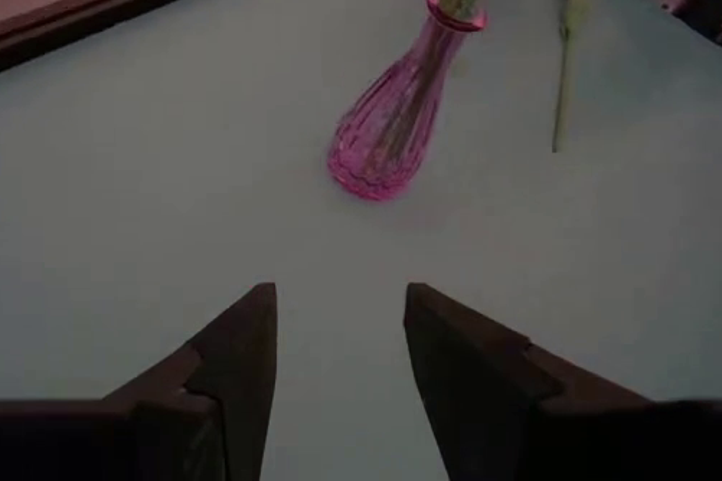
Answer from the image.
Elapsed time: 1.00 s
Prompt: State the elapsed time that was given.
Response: The elapsed time is 1.00 s.

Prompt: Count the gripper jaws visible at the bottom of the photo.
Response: Two jaws.

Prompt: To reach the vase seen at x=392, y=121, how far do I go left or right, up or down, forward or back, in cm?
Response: Right 4.9 cm; up 1.5 cm; forward 21.4 cm.

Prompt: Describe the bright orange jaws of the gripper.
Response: The jaws are dark, not orange.

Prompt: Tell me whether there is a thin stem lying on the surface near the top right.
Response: Yes, there is.

